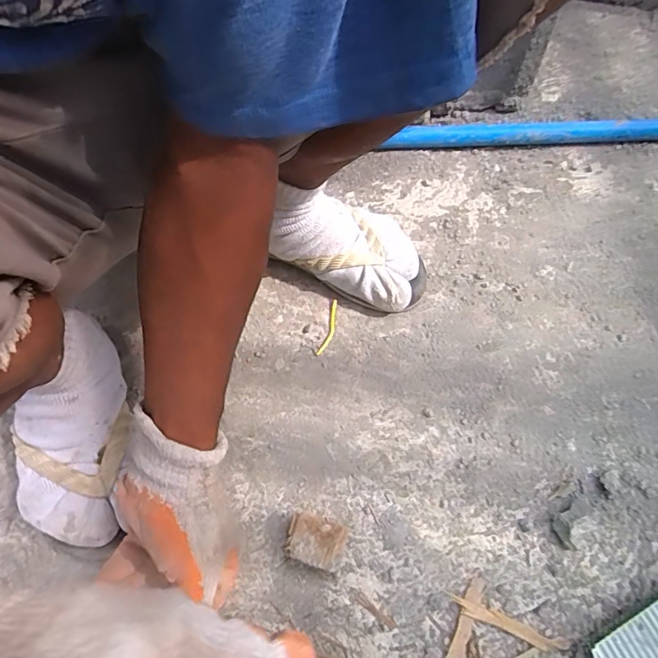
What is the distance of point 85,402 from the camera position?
39.4 cm

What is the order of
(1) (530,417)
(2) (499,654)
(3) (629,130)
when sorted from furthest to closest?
(3) (629,130) > (1) (530,417) > (2) (499,654)

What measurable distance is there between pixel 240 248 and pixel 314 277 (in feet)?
0.852

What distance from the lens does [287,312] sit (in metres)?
0.514

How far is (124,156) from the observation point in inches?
10.70

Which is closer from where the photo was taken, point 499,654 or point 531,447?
point 499,654

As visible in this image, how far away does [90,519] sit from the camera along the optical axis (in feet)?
1.251

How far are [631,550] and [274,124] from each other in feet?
1.424

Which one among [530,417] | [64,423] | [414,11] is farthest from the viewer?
[530,417]

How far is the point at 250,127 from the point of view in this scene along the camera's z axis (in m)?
0.235

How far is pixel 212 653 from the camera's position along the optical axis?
183 millimetres

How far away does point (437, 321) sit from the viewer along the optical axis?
19.68 inches

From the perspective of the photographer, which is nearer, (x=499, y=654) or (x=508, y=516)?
(x=499, y=654)

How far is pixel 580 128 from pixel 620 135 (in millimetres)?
49

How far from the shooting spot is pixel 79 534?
0.377 metres

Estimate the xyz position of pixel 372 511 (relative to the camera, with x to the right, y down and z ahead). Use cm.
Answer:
(3.8, 16.2, 41.2)

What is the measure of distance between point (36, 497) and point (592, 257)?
23.97 inches

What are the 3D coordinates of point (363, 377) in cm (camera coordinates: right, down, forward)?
(3.5, 5.0, 47.2)

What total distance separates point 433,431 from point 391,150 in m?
0.381

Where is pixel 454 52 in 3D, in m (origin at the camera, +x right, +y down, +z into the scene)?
(0.055, -0.120, 0.201)

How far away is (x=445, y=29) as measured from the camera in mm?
196

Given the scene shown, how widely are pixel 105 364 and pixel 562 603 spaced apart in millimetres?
440
